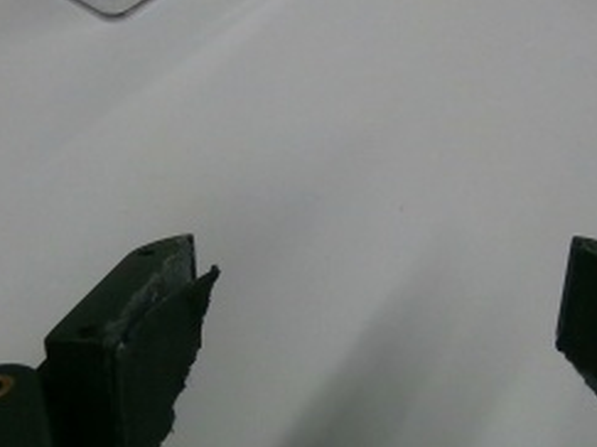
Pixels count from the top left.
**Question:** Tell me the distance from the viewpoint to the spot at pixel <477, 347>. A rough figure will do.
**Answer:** 161 mm.

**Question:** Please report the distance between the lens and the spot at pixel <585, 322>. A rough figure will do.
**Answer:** 88 mm.

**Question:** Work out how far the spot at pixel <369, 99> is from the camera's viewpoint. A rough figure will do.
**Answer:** 217 mm.

